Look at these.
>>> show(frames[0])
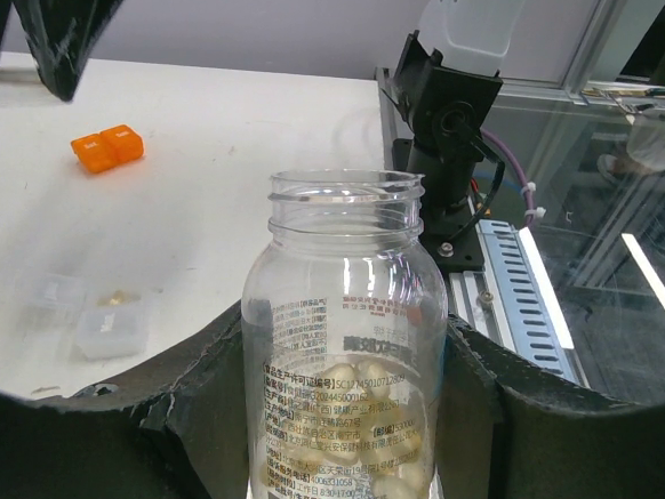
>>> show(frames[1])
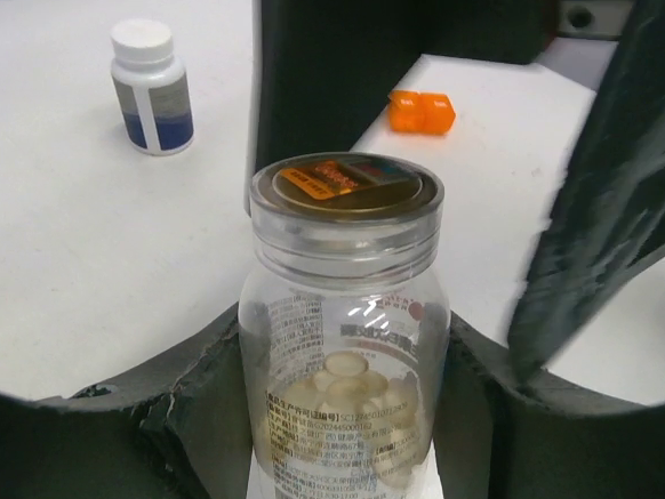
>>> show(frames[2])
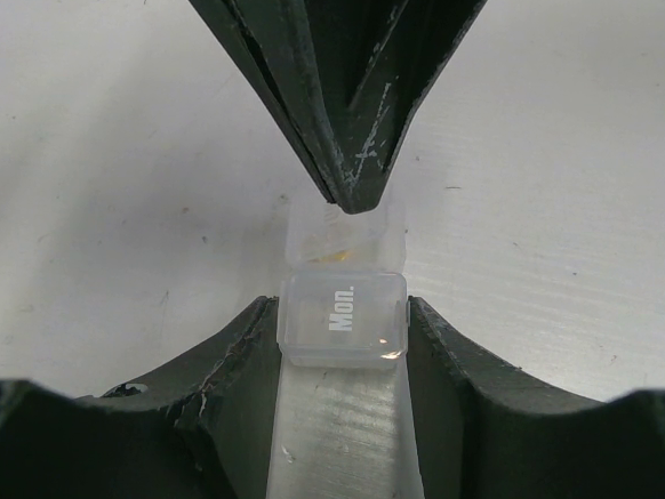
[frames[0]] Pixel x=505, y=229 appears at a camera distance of 43.5 cm.
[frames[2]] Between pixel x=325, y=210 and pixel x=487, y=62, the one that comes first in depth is pixel x=325, y=210.
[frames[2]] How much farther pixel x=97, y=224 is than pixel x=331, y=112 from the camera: 8.8 cm.
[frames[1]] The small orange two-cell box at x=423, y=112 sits 40.8 cm from the camera.
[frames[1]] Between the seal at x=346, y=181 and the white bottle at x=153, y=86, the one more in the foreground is the seal.
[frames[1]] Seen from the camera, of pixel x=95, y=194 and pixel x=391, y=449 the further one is pixel x=95, y=194.
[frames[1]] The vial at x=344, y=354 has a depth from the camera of 9.4 cm.
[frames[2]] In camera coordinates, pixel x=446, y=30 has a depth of 10.0 cm.
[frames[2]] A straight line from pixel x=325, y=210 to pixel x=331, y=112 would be 8.7 cm long.
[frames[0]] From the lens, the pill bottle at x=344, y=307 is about 9.5 cm away.
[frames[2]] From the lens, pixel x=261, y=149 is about 19.7 cm away.
